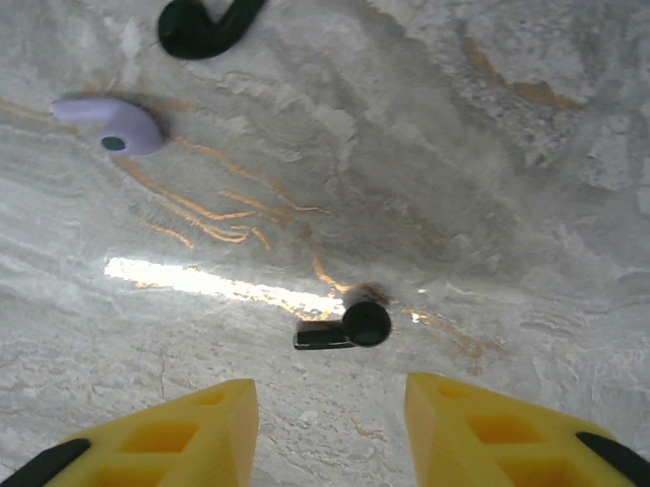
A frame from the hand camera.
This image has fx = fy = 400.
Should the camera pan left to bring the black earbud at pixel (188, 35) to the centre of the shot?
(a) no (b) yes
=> (b)
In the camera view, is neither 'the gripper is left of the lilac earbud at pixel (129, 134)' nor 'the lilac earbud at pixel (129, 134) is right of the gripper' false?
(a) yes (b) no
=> (b)
